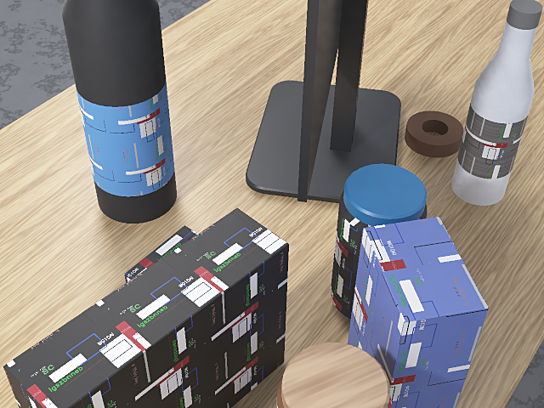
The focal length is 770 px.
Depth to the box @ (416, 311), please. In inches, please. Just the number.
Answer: 21.5
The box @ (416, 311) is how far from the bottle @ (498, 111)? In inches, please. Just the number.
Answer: 12.1
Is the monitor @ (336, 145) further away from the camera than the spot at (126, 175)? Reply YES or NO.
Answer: YES
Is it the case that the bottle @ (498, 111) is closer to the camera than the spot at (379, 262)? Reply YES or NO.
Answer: NO
